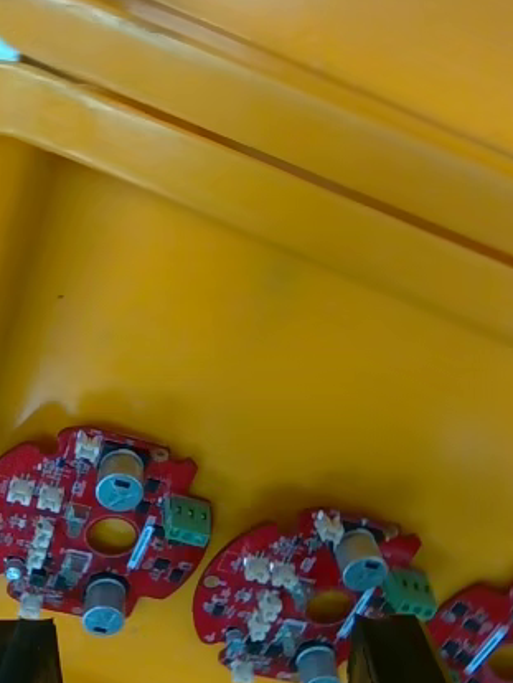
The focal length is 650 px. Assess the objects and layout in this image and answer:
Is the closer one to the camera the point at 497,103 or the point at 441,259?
the point at 441,259

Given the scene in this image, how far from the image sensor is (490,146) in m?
0.20

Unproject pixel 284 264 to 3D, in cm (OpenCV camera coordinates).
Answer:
(0.9, -2.5, 21.1)

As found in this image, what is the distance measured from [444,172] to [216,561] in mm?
165

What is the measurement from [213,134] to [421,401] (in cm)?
13.3

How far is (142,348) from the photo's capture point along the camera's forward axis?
223 millimetres

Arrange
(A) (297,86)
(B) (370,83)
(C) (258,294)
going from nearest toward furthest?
(A) (297,86) < (B) (370,83) < (C) (258,294)

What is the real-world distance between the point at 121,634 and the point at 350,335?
6.54 inches

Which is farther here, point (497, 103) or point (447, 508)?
point (447, 508)

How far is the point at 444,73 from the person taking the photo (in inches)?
7.46

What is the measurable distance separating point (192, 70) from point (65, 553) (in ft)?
0.62

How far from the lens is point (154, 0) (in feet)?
0.59

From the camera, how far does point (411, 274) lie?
14.7cm

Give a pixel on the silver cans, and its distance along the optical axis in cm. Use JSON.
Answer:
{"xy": [121, 469], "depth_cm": 21.6}

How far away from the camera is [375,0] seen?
0.18m

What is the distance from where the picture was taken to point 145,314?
0.22m

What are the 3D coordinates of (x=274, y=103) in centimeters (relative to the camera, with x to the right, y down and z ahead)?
(0.4, -4.9, 13.2)

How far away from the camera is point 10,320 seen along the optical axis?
0.22 meters
